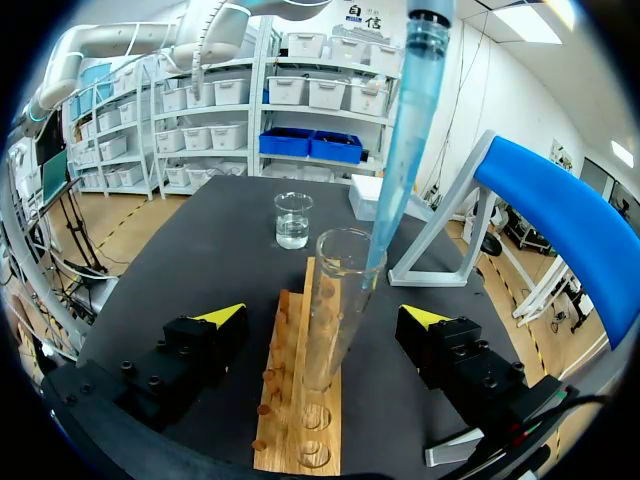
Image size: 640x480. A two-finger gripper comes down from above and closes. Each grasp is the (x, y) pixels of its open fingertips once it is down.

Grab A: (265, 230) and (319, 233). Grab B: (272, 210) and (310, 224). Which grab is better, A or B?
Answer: B

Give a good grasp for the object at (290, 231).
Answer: [[268, 215], [317, 217]]

